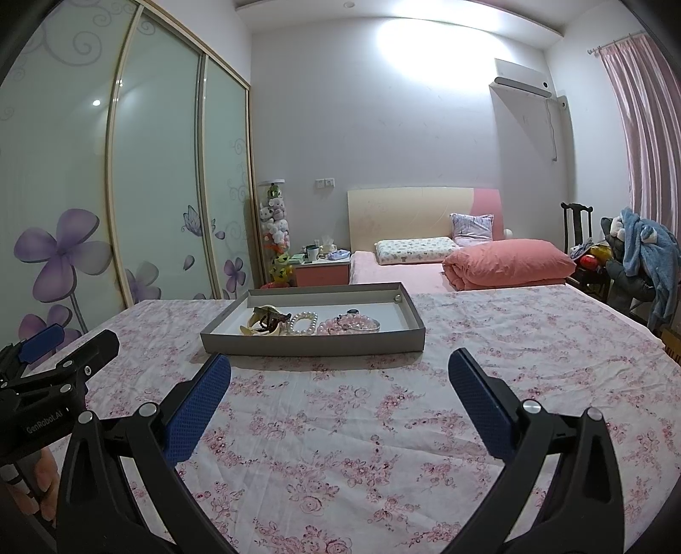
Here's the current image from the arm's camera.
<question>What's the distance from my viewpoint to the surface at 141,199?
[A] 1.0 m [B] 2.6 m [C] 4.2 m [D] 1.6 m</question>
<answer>A</answer>
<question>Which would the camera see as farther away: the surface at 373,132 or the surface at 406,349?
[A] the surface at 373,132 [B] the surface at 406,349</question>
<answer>A</answer>
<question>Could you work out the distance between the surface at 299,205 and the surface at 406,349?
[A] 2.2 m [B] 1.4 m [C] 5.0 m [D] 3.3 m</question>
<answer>A</answer>
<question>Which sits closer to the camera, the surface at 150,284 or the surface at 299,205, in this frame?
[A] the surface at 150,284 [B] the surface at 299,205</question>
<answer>A</answer>
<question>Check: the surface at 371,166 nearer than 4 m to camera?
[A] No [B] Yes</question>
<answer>B</answer>
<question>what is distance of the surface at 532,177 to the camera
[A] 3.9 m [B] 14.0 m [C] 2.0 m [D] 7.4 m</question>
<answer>C</answer>
